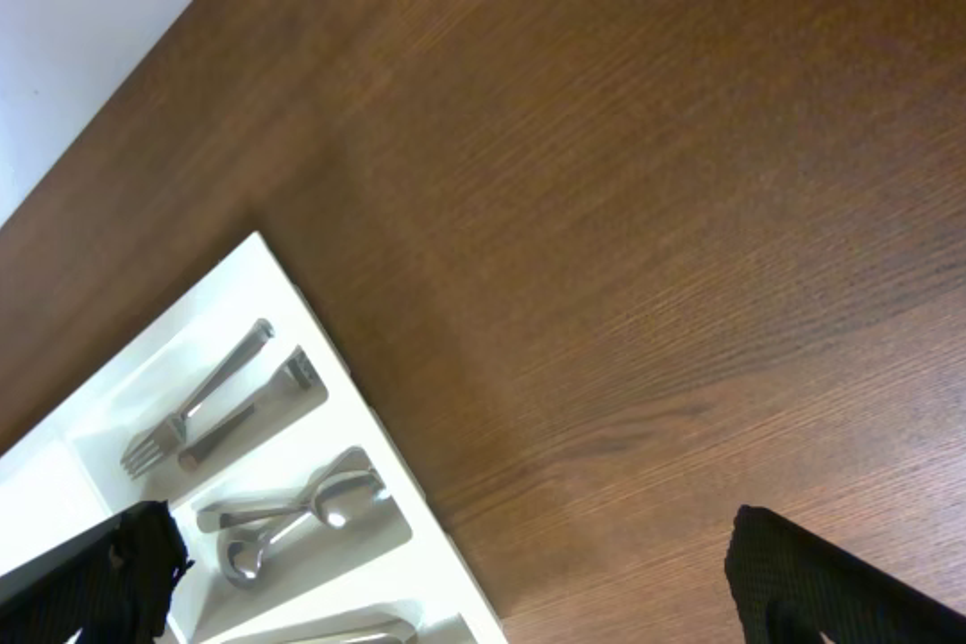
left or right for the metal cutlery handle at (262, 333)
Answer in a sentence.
From the hand's current position, the metal cutlery handle at (262, 333) is to the left.
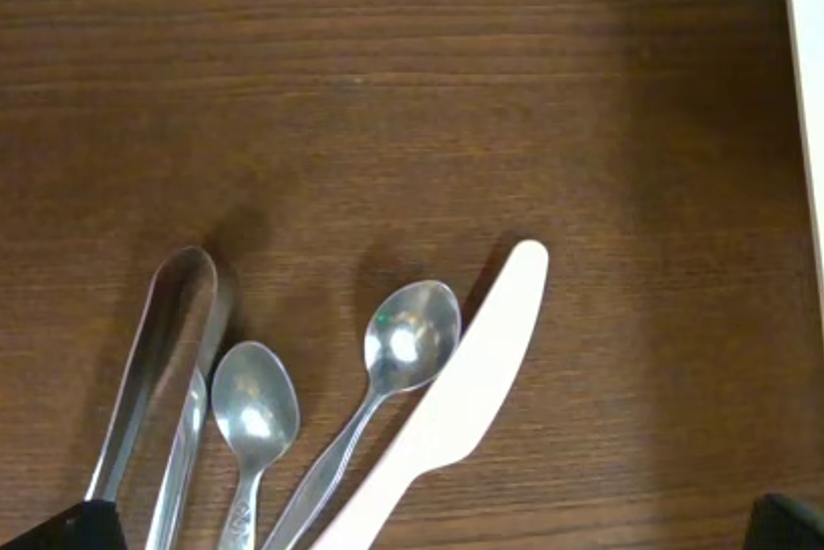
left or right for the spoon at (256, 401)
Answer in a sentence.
From the hand's current position, the spoon at (256, 401) is to the left.
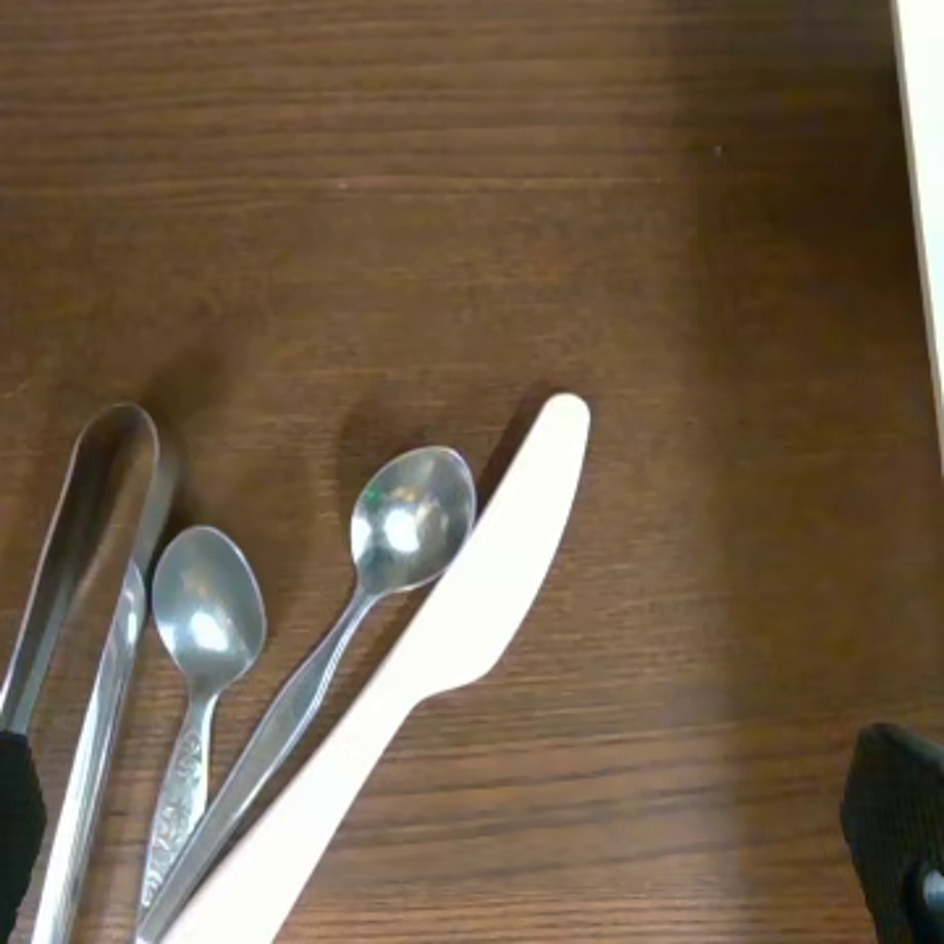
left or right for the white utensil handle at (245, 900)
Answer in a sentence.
From the hand's current position, the white utensil handle at (245, 900) is to the left.
